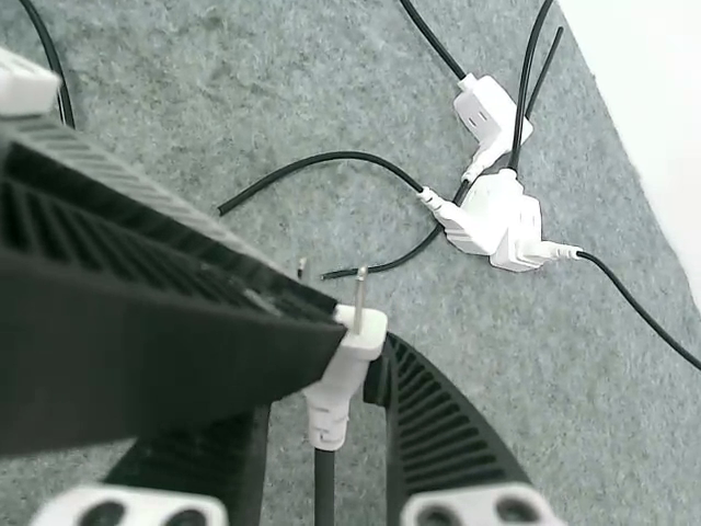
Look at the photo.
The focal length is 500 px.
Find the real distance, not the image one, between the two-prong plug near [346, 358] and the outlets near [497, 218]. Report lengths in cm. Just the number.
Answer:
22.2
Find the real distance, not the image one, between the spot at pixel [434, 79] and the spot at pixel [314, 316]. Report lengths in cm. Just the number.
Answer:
29.0
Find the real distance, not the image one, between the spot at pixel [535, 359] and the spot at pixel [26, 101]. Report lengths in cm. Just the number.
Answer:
32.7
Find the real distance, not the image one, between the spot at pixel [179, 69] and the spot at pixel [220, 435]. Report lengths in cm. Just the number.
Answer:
22.4
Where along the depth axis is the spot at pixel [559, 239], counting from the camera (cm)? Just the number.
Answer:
37.4
